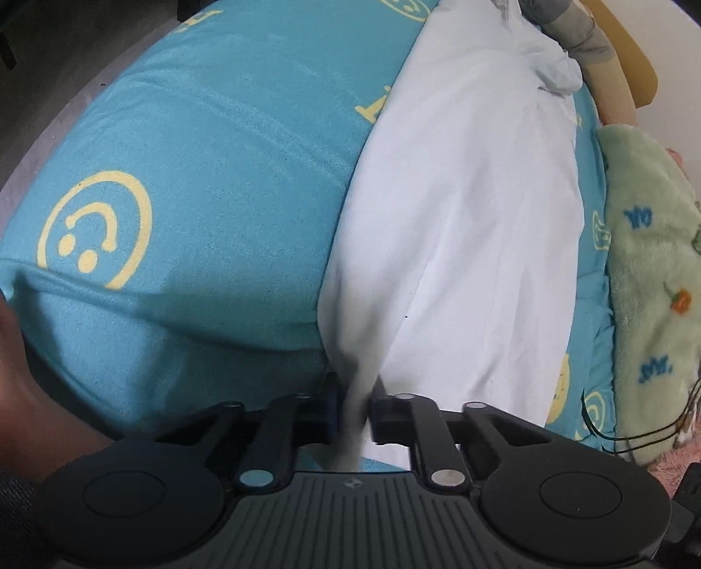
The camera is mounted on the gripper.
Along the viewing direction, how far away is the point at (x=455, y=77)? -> 22.4cm
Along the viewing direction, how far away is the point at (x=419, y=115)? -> 20.2cm
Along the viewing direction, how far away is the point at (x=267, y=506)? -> 5.1cm
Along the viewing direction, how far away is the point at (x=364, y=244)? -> 16.9cm
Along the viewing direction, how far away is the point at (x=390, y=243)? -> 17.2cm
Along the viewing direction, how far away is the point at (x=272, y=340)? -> 16.1cm
